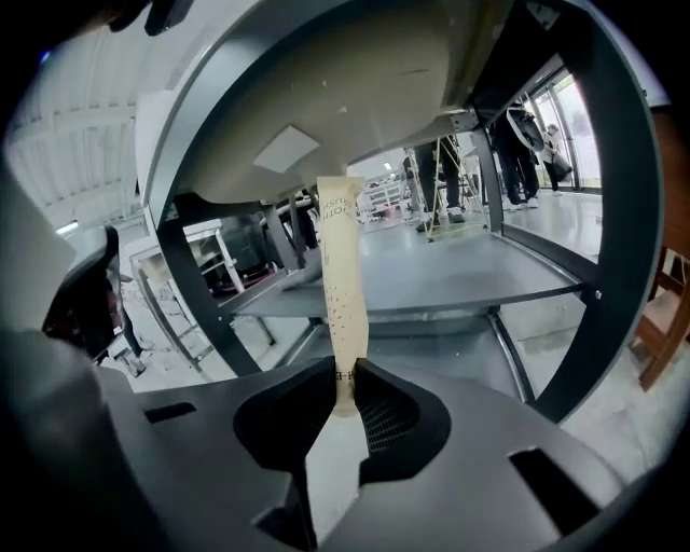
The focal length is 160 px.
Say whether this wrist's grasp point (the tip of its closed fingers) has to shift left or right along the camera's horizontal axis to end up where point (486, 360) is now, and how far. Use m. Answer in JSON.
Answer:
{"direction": "right", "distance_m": 0.333}

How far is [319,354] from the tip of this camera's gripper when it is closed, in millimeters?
449

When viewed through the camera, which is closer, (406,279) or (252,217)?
(406,279)

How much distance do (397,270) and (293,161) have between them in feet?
0.833

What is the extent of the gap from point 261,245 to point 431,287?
48.29 inches

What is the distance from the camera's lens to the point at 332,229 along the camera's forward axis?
0.337 feet

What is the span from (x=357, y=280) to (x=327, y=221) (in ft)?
0.143

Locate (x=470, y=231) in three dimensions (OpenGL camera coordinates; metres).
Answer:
(0.770, 0.287, -0.842)

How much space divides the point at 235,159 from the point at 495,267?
39.1cm

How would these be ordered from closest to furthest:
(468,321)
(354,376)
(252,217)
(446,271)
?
(354,376) → (446,271) → (468,321) → (252,217)

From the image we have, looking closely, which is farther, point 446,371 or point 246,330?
point 246,330

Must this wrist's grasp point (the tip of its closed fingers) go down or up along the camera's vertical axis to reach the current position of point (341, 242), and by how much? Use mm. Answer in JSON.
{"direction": "up", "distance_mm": 76}

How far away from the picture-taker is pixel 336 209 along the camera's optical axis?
0.103 m

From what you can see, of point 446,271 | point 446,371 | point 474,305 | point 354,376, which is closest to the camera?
point 354,376

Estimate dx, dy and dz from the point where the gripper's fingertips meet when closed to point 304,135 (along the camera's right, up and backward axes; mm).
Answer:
(-44, 227, -51)

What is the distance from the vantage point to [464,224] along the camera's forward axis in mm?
1033

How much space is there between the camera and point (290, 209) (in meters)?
0.831

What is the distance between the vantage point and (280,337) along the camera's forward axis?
94.8cm

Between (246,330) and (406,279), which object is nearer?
(406,279)

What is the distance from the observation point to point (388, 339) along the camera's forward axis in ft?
1.542

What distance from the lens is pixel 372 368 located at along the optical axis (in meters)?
0.090

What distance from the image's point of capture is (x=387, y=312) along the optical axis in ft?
0.626

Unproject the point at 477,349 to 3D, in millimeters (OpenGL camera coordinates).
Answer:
(323, -178, -317)

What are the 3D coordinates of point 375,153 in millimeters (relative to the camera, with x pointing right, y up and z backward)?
(61, 258, -287)

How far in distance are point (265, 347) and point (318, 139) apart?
3.445 feet

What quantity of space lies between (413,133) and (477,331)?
19.39 inches

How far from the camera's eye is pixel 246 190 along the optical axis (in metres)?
0.266
